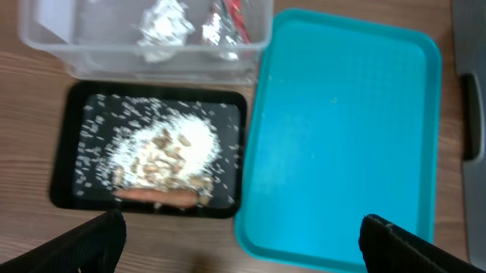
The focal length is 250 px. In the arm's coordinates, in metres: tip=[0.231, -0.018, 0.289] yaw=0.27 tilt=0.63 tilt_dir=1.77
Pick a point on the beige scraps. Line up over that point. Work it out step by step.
Beige scraps: pixel (171, 148)
Going straight down, the gripper lands at: (232, 191)
Error right in the image ~ -0.097 m
Error up in the image ~ 0.065 m
Image right, in the arm's axes = (cos(yaw), sin(yaw)) = (cos(0.27), sin(0.27)) = (0.964, 0.267)
Image up, in the arm's axes = (-sin(yaw), cos(yaw)) = (-0.267, 0.964)
Move = error right * image right + error up * image up = -0.097 * (0.964, 0.267) + 0.065 * (-0.267, 0.964) = (-0.111, 0.037) m
Goal = tip + move = (0.231, -0.018) + (-0.111, 0.037) = (0.120, 0.019) m
Length of the move = sqrt((-0.111)**2 + 0.037**2) = 0.117 m
Lined up before the move (within 0.02 m)? 0.117 >= 0.02, so no
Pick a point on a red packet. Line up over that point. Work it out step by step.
Red packet: pixel (238, 21)
Going straight down, the gripper lands at: (232, 191)
Error right in the image ~ 0.003 m
Error up in the image ~ 0.273 m
Image right, in the arm's axes = (cos(yaw), sin(yaw)) = (cos(0.27), sin(0.27)) = (0.964, 0.267)
Image up, in the arm's axes = (-sin(yaw), cos(yaw)) = (-0.267, 0.964)
Move = error right * image right + error up * image up = 0.003 * (0.964, 0.267) + 0.273 * (-0.267, 0.964) = (-0.070, 0.264) m
Goal = tip + move = (0.231, -0.018) + (-0.070, 0.264) = (0.161, 0.246) m
Length of the move = sqrt((-0.070)**2 + 0.264**2) = 0.273 m
Lined up before the move (within 0.02 m)? 0.273 >= 0.02, so no
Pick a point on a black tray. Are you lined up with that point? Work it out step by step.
Black tray: pixel (65, 164)
Going straight down, the gripper lands at: (232, 191)
Error right in the image ~ -0.249 m
Error up in the image ~ 0.037 m
Image right, in the arm's axes = (cos(yaw), sin(yaw)) = (cos(0.27), sin(0.27)) = (0.964, 0.267)
Image up, in the arm's axes = (-sin(yaw), cos(yaw)) = (-0.267, 0.964)
Move = error right * image right + error up * image up = -0.249 * (0.964, 0.267) + 0.037 * (-0.267, 0.964) = (-0.250, -0.031) m
Goal = tip + move = (0.231, -0.018) + (-0.250, -0.031) = (-0.019, -0.049) m
Length of the move = sqrt((-0.250)**2 + (-0.031)**2) = 0.252 m
Lined up (within 0.02 m)? 0.252 >= 0.02, so no
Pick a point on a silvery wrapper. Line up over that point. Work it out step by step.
Silvery wrapper: pixel (164, 18)
Going straight down, the gripper lands at: (232, 191)
Error right in the image ~ -0.112 m
Error up in the image ~ 0.262 m
Image right, in the arm's axes = (cos(yaw), sin(yaw)) = (cos(0.27), sin(0.27)) = (0.964, 0.267)
Image up, in the arm's axes = (-sin(yaw), cos(yaw)) = (-0.267, 0.964)
Move = error right * image right + error up * image up = -0.112 * (0.964, 0.267) + 0.262 * (-0.267, 0.964) = (-0.178, 0.223) m
Goal = tip + move = (0.231, -0.018) + (-0.178, 0.223) = (0.053, 0.205) m
Length of the move = sqrt((-0.178)**2 + 0.223**2) = 0.285 m
Lined up before the move (within 0.02 m)? 0.285 >= 0.02, so no
